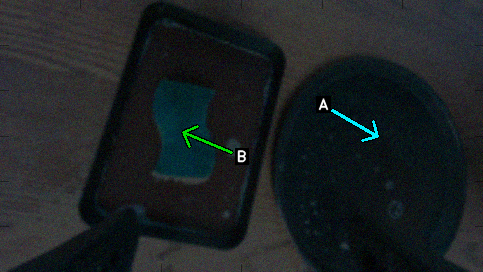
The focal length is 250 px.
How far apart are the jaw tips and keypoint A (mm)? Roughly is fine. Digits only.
380

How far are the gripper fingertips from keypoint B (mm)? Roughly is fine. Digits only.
221

